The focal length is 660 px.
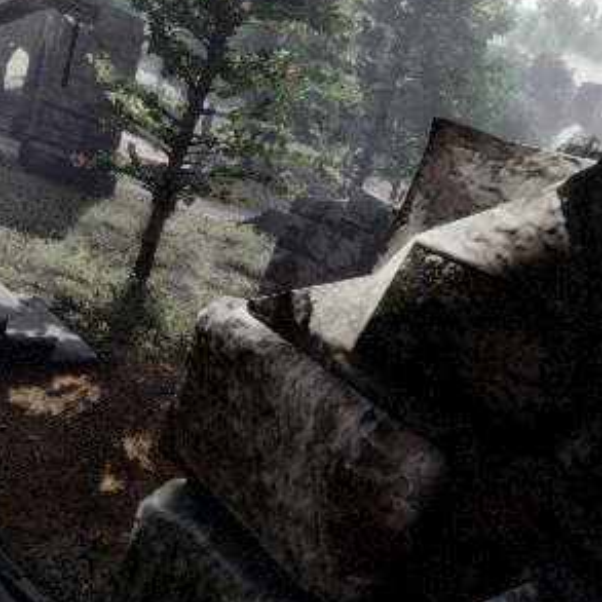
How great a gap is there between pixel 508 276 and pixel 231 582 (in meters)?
0.87

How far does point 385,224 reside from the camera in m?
7.66

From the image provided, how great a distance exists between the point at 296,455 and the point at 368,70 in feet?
72.0

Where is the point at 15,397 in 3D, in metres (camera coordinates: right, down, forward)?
(-3.69, 1.31, 8.71)

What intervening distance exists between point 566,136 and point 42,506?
6.63 metres

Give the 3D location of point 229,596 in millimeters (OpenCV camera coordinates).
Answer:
(-154, 641, 1353)

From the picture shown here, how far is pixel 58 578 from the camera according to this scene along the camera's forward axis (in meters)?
6.07

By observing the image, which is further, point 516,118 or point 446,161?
point 516,118

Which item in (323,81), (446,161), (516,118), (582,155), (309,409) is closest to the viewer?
(309,409)

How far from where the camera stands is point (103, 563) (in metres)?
6.46

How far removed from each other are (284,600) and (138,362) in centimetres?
1007

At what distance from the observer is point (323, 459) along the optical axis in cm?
124

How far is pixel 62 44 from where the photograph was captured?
20.2 meters

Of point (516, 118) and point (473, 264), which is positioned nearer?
point (473, 264)

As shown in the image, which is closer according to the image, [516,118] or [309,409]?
[309,409]

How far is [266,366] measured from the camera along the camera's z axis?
53.6 inches

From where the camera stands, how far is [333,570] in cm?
120

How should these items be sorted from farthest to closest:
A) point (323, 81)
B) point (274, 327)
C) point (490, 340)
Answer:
point (323, 81), point (274, 327), point (490, 340)

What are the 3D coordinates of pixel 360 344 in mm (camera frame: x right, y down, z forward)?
(117, 88, 1253)

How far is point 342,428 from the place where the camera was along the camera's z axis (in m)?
1.21

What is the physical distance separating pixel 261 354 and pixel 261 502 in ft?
1.02

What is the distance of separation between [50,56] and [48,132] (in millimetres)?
2085

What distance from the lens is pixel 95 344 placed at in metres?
11.1
